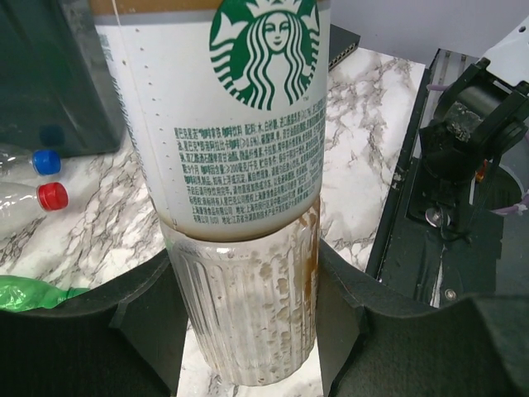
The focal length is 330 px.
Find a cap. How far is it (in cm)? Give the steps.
Location: (52, 193)
Endpoints: (50, 184), (55, 210)
Apparent size = √((55 - 50)² + (210 - 184)²) = 26 px
Real size ≈ 3.0 cm
Depth = focal length × real size / apparent size = 330 × 3.0 / 26 = 38.1 cm
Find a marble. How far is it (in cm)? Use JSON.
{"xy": [85, 244], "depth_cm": 37.3}
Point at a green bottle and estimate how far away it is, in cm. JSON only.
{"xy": [22, 294], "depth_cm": 29.0}
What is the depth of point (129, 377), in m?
0.08
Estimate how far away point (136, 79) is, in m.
0.07
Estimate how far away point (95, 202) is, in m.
0.41
